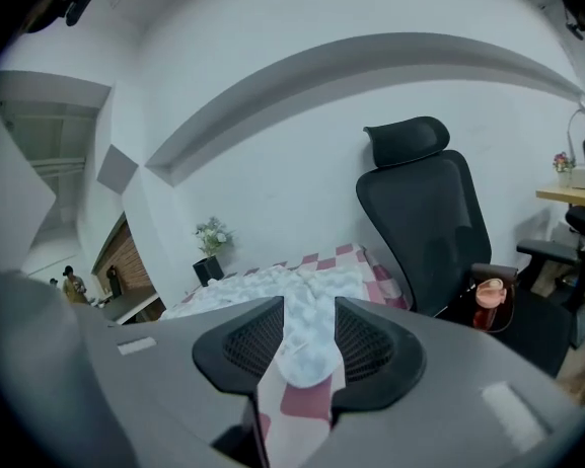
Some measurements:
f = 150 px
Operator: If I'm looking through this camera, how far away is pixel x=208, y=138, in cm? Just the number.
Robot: 65.4
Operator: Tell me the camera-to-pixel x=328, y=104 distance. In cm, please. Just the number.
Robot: 48.3
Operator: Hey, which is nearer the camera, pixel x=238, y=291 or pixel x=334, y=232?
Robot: pixel x=238, y=291
